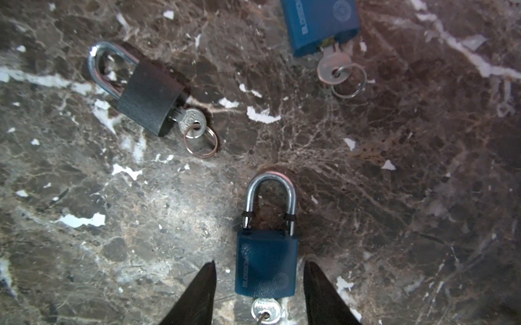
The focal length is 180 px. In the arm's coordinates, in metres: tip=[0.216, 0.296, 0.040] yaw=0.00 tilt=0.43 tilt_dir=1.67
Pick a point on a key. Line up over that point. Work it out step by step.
Key: at (266, 309)
Spot straight below the gripper: (257, 259)
Error right in the picture: about 0.005 m
Error up in the picture: about -0.038 m
Picture right, in the arm's axes = (cos(yaw), sin(yaw)) = (cos(0.00), sin(0.00)) = (1.000, 0.000)
Picture up, in the arm's axes = (-sin(yaw), cos(yaw)) = (0.000, 1.000)
Move = error right * picture right + error up * picture up = 0.005 * (1.000, 0.000) + (-0.038) * (0.000, 1.000) = (0.005, -0.038) m
New position = tip + move = (0.216, 0.296) + (0.005, -0.038) = (0.221, 0.258) m
Length of the move = sqrt(0.005^2 + (-0.038)^2) = 0.038 m
Lined up before moving (within 0.02 m)? 0.038 >= 0.02, so no
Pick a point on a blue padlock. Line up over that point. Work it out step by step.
Blue padlock: at (266, 259)
Spot straight below the gripper: (257, 259)
Error right in the picture: about 0.005 m
Error up in the picture: about 0.000 m
Picture right, in the arm's axes = (cos(yaw), sin(yaw)) = (cos(0.00), sin(0.00)) = (1.000, 0.000)
Picture up, in the arm's axes = (-sin(yaw), cos(yaw)) = (0.000, 1.000)
Move = error right * picture right + error up * picture up = 0.005 * (1.000, 0.000) + 0.000 * (0.000, 1.000) = (0.005, 0.000) m
New position = tip + move = (0.216, 0.296) + (0.005, 0.000) = (0.221, 0.296) m
Length of the move = sqrt(0.005^2 + 0.000^2) = 0.005 m
Lined up before moving (within 0.02 m)? 0.005 < 0.02, so yes
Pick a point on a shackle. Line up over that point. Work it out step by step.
Shackle: at (271, 175)
Spot straight below the gripper: (257, 259)
Error right in the picture: about 0.009 m
Error up in the picture: about 0.045 m
Picture right, in the arm's axes = (cos(yaw), sin(yaw)) = (cos(0.00), sin(0.00)) = (1.000, 0.000)
Picture up, in the arm's axes = (-sin(yaw), cos(yaw)) = (0.000, 1.000)
Move = error right * picture right + error up * picture up = 0.009 * (1.000, 0.000) + 0.045 * (0.000, 1.000) = (0.009, 0.045) m
New position = tip + move = (0.216, 0.296) + (0.009, 0.045) = (0.225, 0.341) m
Length of the move = sqrt(0.009^2 + 0.045^2) = 0.046 m
Lined up before moving (within 0.02 m)? 0.046 >= 0.02, so no
